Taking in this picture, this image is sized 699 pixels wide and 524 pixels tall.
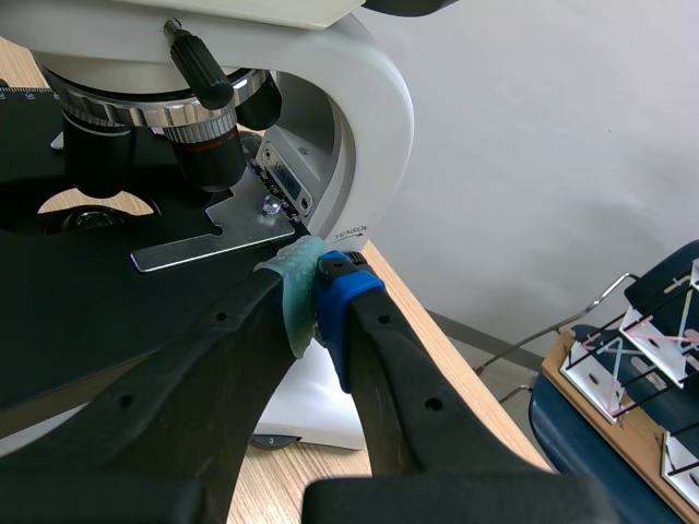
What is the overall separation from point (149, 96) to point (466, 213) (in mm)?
1145

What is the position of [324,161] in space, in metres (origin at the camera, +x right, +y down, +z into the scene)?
(-0.016, -0.050, 0.218)

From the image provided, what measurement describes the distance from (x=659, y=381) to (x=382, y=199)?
3.650 ft

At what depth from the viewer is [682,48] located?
0.909 metres

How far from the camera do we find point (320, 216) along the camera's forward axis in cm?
22.2

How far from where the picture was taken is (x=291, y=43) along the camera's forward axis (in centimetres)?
13.0

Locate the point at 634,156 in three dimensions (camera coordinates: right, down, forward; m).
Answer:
(0.708, -0.264, 1.078)

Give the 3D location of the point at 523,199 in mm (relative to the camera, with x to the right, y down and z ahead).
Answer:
(458, -166, 1167)

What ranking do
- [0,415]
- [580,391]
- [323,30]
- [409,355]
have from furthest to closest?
[580,391] > [323,30] > [0,415] > [409,355]

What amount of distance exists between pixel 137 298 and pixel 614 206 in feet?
4.292

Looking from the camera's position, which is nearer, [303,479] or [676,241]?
[303,479]

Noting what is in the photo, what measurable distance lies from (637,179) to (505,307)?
53.8 cm

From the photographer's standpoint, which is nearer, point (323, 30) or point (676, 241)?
point (323, 30)

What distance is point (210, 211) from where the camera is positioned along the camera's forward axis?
0.600 ft

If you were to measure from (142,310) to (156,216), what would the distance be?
0.046 m

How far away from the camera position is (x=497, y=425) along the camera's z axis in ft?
1.389

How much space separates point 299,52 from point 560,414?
1023mm

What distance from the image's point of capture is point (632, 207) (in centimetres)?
117.4

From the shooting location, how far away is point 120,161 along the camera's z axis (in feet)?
0.496

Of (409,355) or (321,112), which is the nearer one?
(409,355)

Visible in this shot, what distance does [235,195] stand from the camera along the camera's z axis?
195 mm

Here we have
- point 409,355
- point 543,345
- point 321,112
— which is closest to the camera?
point 409,355

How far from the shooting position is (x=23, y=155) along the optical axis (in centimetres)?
16.0
